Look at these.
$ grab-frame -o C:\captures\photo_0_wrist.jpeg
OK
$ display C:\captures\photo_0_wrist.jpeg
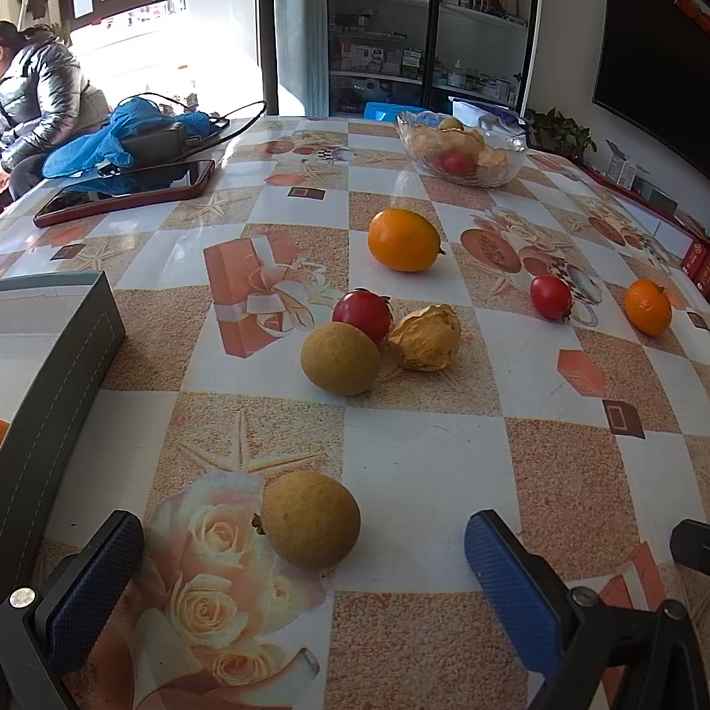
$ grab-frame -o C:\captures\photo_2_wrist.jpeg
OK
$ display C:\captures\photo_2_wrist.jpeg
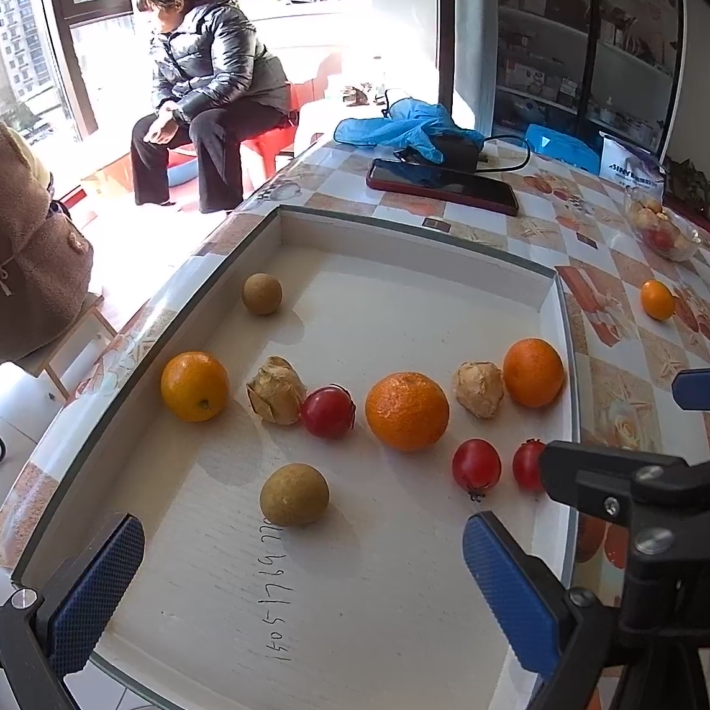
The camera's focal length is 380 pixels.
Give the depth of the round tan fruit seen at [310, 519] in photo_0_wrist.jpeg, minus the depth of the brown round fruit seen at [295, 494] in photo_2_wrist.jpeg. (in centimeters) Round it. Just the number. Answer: -5
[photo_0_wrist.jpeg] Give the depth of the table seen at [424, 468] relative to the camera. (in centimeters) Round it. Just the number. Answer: 12
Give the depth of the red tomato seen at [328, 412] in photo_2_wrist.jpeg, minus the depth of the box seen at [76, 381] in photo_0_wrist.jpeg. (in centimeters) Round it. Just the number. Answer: 4
